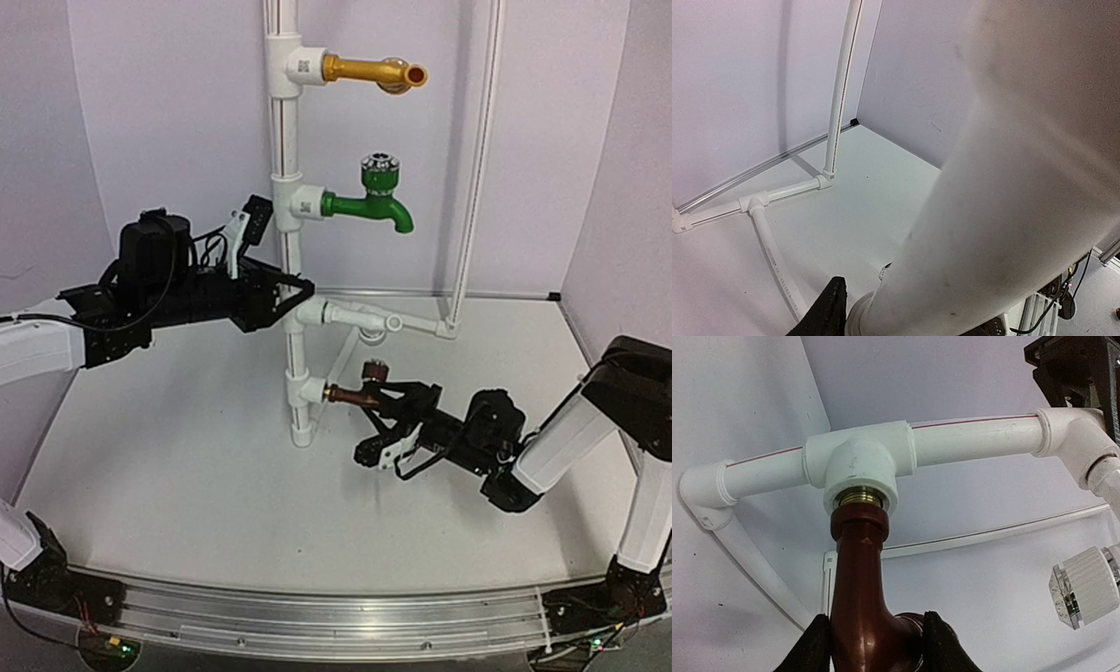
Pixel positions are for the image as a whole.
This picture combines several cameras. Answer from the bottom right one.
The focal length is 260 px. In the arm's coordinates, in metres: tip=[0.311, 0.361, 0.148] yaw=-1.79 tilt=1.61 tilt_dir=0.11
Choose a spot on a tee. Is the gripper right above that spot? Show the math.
Tee: at (860, 467)
Going straight down, the gripper lands at: (882, 622)
Offset right in the picture ≈ -0.060 m
Offset up in the picture ≈ 0.035 m
Picture right, in the arm's axes = (cos(yaw), sin(yaw)) = (cos(-1.79), sin(-1.79)) = (-0.217, -0.976)
Picture up, in the arm's axes = (-sin(yaw), cos(yaw)) = (0.976, -0.217)
Move = offset right * picture right + offset up * picture up = -0.060 * (-0.217, -0.976) + 0.035 * (0.976, -0.217) = (0.047, 0.051) m
Goal = tip + move = (0.311, 0.361) + (0.047, 0.051) = (0.358, 0.412) m
Length of the move = sqrt(0.047^2 + 0.051^2) = 0.069 m
Lined up (within 0.02 m)? 0.069 >= 0.02, so no
